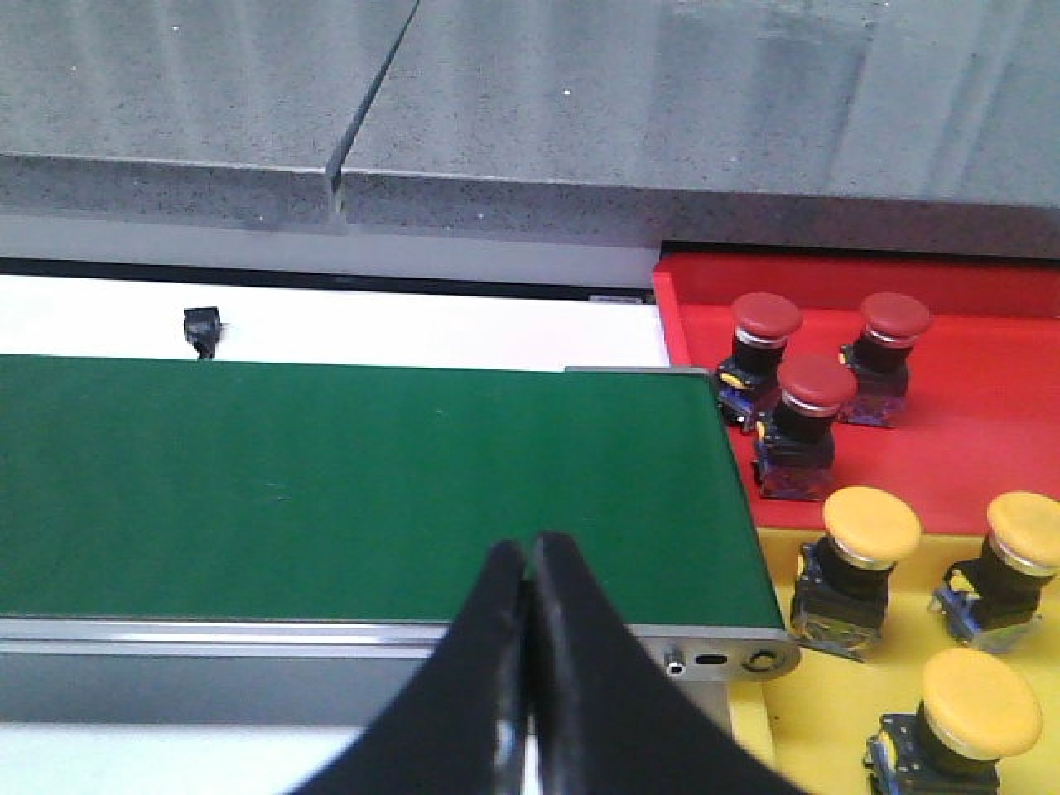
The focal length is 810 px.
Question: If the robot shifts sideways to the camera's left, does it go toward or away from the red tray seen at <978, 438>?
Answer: Away from.

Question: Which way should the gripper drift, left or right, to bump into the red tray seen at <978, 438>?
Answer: Right.

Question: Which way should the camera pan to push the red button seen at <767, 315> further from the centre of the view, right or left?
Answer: Left.

